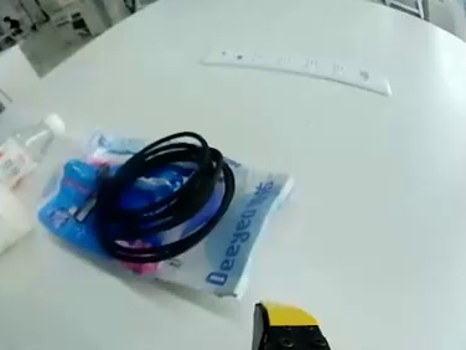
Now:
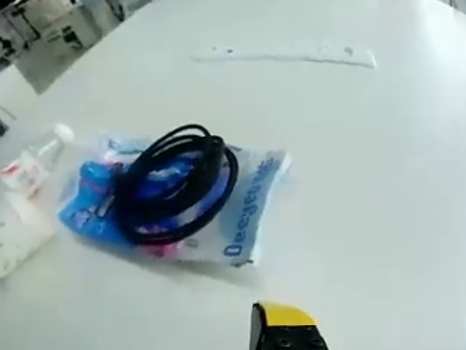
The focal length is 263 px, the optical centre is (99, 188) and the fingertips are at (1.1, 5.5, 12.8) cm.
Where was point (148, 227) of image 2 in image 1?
[130, 240]
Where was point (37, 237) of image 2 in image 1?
[14, 232]
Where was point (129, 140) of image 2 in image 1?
[121, 139]
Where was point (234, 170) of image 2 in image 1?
[230, 188]
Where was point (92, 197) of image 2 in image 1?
[74, 198]
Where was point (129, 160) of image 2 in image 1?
[118, 161]
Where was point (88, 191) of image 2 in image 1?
[72, 191]
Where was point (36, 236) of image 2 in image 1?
[12, 231]
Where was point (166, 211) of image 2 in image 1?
[151, 226]
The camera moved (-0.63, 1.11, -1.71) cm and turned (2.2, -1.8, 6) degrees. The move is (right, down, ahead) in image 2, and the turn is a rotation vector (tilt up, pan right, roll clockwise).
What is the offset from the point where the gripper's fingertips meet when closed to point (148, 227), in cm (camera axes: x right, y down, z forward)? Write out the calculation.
In image 1: (130, 240)
Lens distortion: small
Corrected for the turn = (130, 240) rotated by (-2.2, 1.8, -6) degrees = (145, 247)
Disparity in y = 247 - 227 = 20 px
Pixels from centre = 247 - 188 = 59 px
Depth = (focal length * move down - pixels from centre * move ahead) / disparity = (263 * 1.11 - 59 * (-1.71)) / 20 = (291.93 - (-100.89)) / 20 = 392.82 / 20 = 19.6 cm
Right of the camera ≈ 3.8 cm
Down from the camera ≈ 3.0 cm
Offset = (right, down, depth) - fingertips = (3.8, 3.0, 19.6) - (1.1, 5.5, 12.8) = (2.7, -2.5, 6.8) cm
Is that point where the fingertips would close? no
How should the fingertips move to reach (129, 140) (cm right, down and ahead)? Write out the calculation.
In image 1: (121, 139)
Lens distortion: small
Corrected for the turn = (121, 139) rotated by (-2.2, 1.8, -6) degrees = (124, 147)
Disparity in y = 147 - 140 = 7 px, too small to triangulate
Depth by eye ≈ 31.3 cm
Right of the camera = (x - centre x) * depth / focal length = (129 - 99) * 31.3 / 263 = 3.6 cm
Down from the camera = (y - centre y) * depth / focal length = (140 - 188) * 31.3 / 263 = -5.7 cm
Offset = (right, down, depth) - fingertips = (3.6, -5.7, 31.3) - (1.1, 5.5, 12.8) = (2.5, -11.2, 18.5) cm
Is that point where the fingertips would close? no
